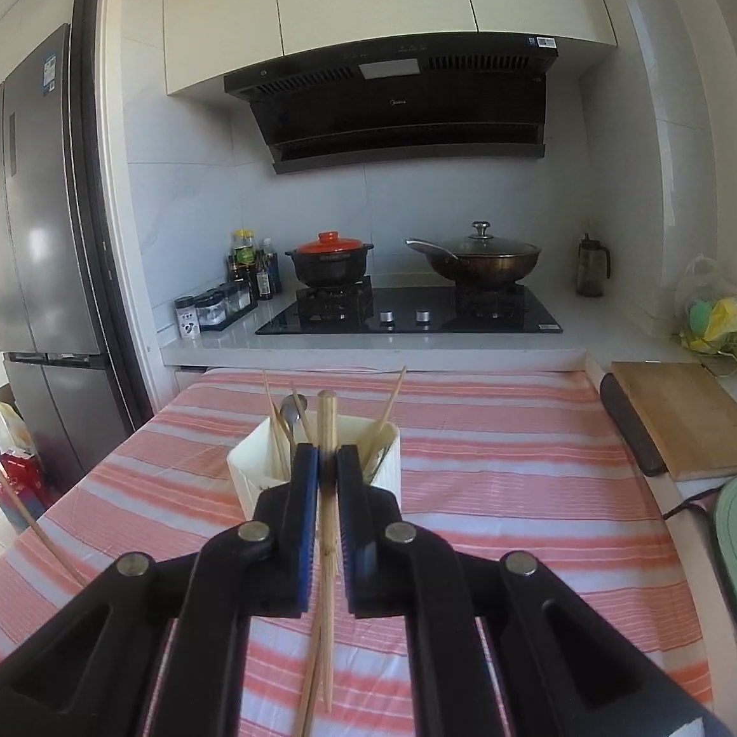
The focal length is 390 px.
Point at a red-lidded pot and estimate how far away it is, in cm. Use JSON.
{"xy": [329, 259], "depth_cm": 101.3}
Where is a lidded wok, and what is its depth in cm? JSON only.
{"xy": [480, 257], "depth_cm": 83.4}
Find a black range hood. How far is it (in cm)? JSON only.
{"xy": [394, 101], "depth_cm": 94.3}
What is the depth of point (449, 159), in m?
1.115
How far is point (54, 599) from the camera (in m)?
0.315
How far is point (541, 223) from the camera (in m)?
1.091
